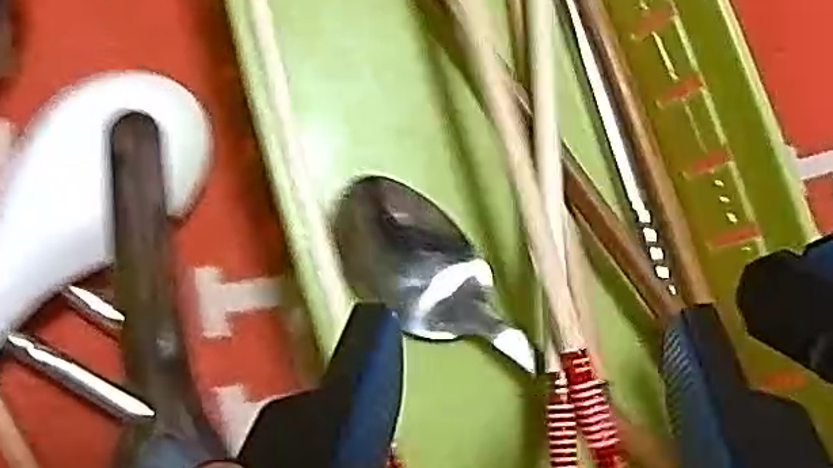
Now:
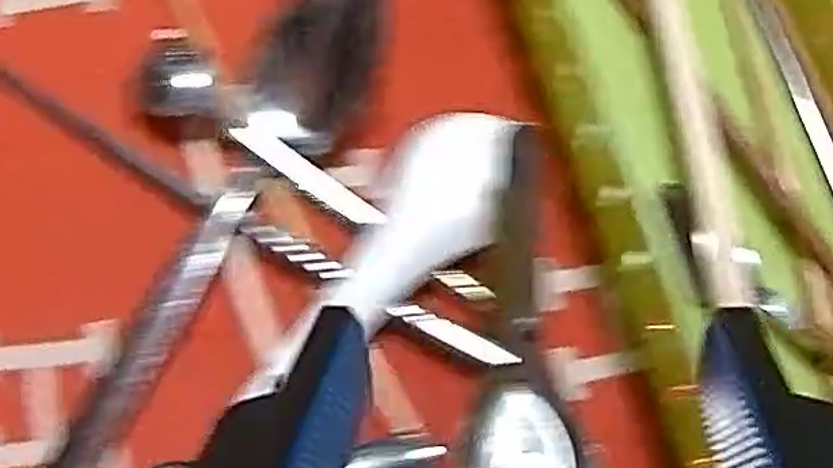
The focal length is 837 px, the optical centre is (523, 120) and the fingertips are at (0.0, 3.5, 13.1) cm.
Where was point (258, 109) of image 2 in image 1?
out of view
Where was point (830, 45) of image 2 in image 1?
out of view
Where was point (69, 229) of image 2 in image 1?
out of view
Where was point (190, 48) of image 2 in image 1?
out of view
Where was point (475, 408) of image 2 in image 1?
[117, 465]
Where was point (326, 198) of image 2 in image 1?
out of view
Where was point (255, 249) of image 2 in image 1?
out of view
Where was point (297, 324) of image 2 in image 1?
out of view
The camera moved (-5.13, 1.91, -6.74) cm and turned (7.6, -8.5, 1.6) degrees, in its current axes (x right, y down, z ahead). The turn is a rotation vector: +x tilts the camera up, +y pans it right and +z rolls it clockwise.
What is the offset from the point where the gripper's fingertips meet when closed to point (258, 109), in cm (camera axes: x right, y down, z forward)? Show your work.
In image 1: out of view, so can't triangulate
Estimated depth ≈ 23.8 cm
Right of the camera ≈ -7.8 cm
Down from the camera ≈ -0.3 cm
From the fingertips = (right, down, depth) - fingertips = (-7.8, -0.3, 23.8) - (0.0, 3.5, 13.1) = (-7.8, -3.8, 10.7) cm
Between the fingers? no
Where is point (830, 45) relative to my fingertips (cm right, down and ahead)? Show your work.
In image 1: out of view, so can't triangulate
Estimated depth ≈ 29.5 cm
Right of the camera ≈ 11.4 cm
Down from the camera ≈ -2.8 cm
From the fingertips = (right, down, depth) - fingertips = (11.4, -2.8, 29.5) - (0.0, 3.5, 13.1) = (11.4, -6.3, 16.4) cm
Between the fingers? no
